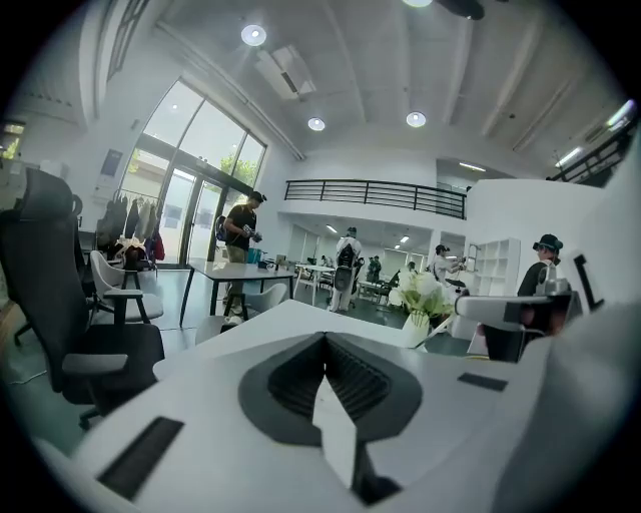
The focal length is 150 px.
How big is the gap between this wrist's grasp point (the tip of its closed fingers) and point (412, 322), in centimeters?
33.9

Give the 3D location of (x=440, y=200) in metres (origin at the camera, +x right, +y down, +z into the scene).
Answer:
(3.570, -1.693, 3.671)

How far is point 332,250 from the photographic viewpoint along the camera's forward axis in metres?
7.560

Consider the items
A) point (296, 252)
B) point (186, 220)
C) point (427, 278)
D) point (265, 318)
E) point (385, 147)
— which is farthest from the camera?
point (296, 252)

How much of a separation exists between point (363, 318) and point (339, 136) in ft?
19.846

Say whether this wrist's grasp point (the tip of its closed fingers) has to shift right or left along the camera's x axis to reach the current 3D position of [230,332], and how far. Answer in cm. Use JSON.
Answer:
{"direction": "left", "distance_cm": 29.4}

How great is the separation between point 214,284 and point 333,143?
6039 millimetres

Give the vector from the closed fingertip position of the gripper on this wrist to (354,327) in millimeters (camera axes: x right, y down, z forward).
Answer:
(143, 263, 531)

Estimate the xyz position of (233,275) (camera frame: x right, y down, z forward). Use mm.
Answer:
(-773, 157, 1235)

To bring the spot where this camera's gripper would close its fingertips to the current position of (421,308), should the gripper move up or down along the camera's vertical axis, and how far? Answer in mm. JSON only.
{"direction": "down", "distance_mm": 64}

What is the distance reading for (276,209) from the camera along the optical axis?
17.628 ft

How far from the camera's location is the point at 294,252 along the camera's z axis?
7.106 m

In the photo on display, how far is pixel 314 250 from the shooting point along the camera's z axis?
837.5 centimetres

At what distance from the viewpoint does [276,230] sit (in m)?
5.610

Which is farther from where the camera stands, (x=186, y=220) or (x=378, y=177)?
(x=378, y=177)

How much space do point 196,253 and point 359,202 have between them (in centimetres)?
483.3

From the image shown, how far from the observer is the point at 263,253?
189.45 inches

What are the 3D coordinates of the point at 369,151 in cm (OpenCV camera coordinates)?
(164.7, -360.4, 440.5)

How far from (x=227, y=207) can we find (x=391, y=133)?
5.851 m

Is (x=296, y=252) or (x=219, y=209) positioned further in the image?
(x=296, y=252)

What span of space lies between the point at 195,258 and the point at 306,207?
12.207 ft

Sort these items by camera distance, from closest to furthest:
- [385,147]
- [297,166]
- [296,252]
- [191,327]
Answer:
[191,327] → [385,147] → [297,166] → [296,252]

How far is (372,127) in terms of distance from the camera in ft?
13.974

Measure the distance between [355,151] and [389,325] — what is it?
536.5cm

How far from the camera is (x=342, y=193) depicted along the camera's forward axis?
15.623ft

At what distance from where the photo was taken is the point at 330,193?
16.113ft

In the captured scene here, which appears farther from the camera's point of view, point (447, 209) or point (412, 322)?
point (447, 209)
